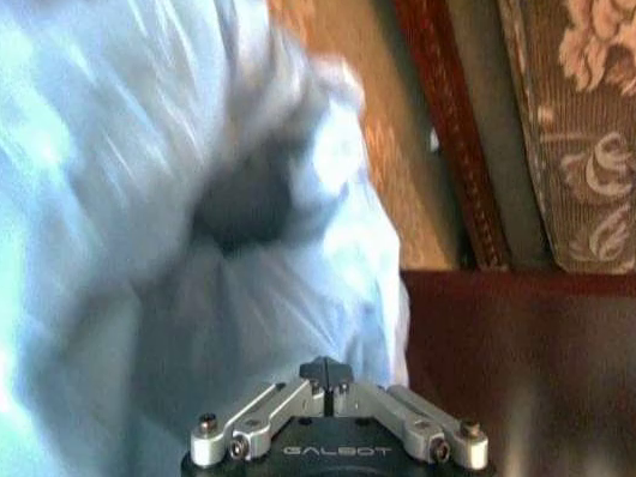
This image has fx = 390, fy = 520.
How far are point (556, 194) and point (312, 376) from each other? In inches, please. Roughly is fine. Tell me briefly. The straight-line distance between point (556, 194) and point (312, 376) is 29 inches.
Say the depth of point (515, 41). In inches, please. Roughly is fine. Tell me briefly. Along the camera's viewing axis, point (515, 41) is 23 inches out.
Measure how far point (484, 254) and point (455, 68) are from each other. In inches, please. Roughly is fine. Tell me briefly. The Euclidean distance from point (484, 254) to point (455, 68) measures 19 inches.
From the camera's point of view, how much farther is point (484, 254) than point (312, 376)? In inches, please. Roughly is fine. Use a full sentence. Taking point (312, 376) as the reference, point (484, 254) is farther away by 36 inches.
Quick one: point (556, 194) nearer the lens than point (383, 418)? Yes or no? no
